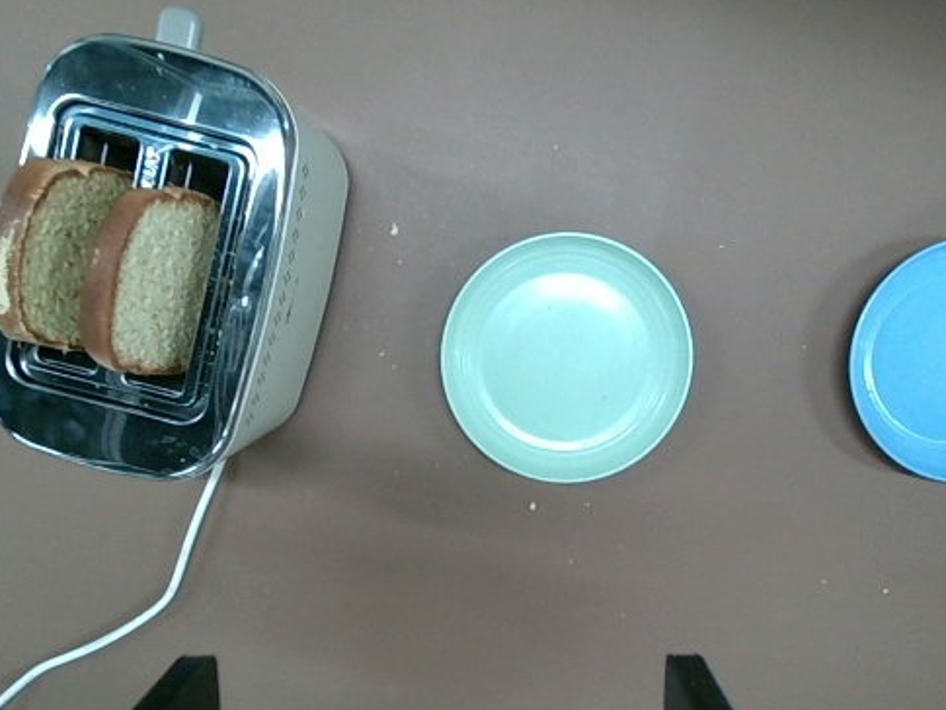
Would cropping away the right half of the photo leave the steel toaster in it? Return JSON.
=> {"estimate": "yes"}
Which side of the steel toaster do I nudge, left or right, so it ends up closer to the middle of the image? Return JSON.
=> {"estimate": "left"}
